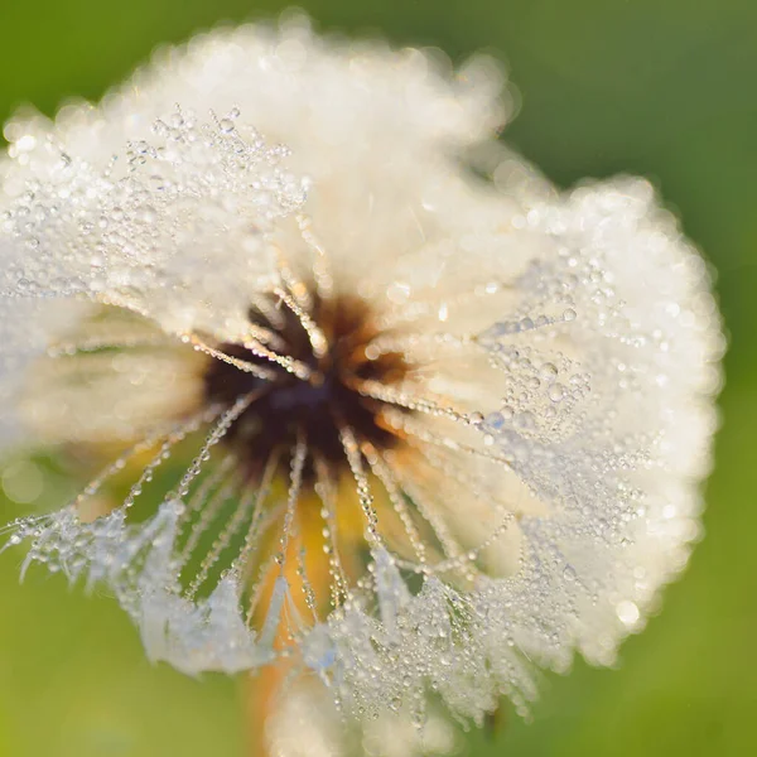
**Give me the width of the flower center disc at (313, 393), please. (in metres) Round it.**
0.01m.

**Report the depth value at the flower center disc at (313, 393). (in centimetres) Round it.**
9cm.

